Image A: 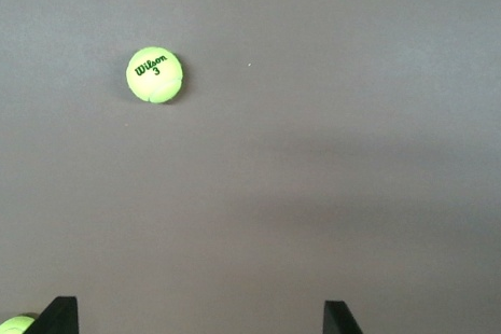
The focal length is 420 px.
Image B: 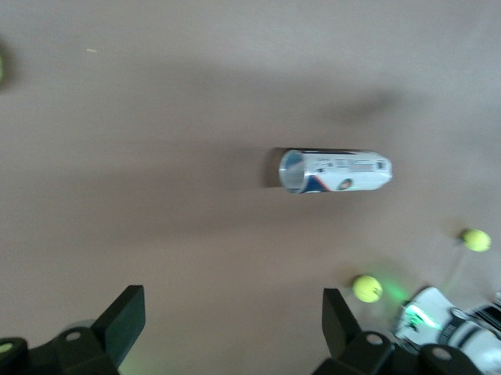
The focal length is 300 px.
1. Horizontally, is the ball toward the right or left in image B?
right
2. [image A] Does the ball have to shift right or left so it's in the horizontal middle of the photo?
right
